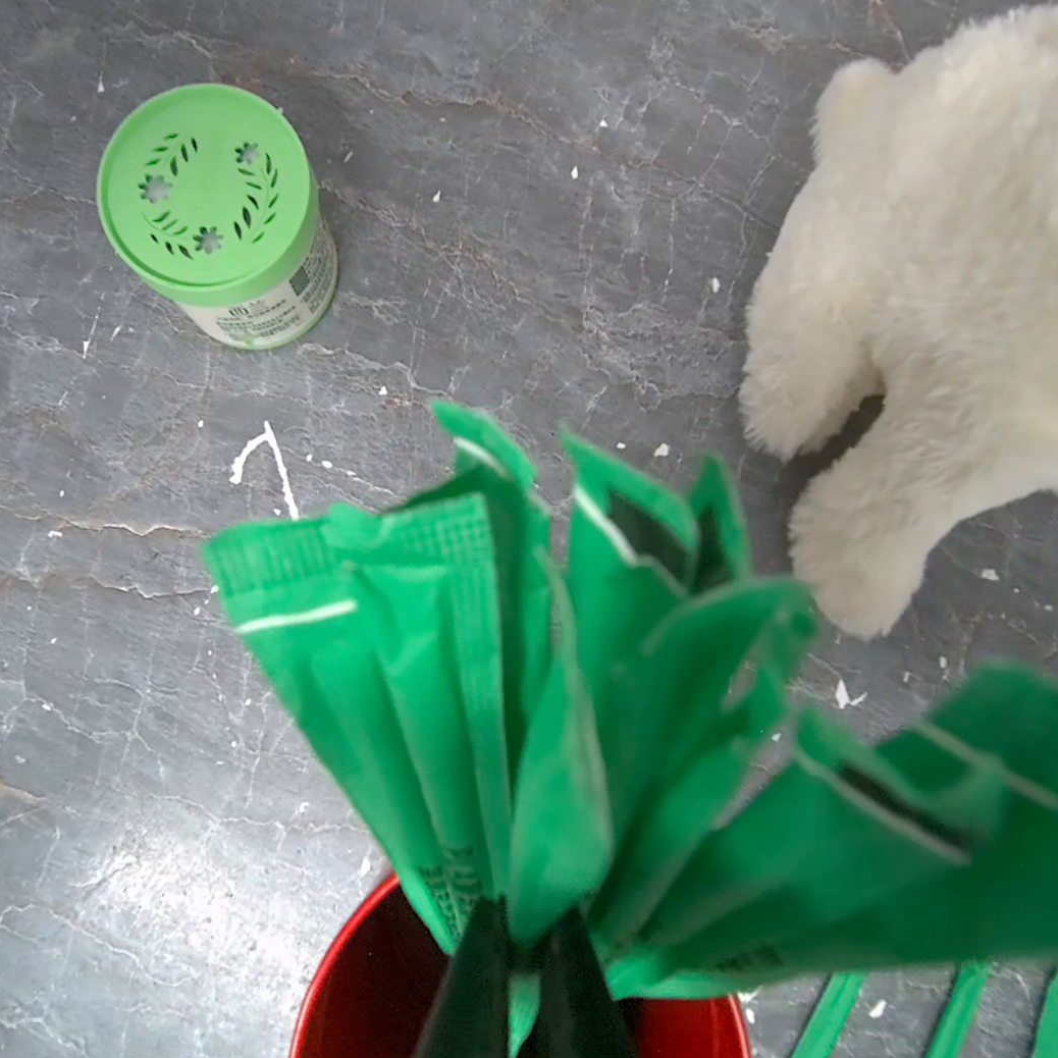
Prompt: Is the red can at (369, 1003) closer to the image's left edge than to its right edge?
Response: Yes

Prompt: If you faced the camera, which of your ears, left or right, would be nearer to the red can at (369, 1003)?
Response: Right

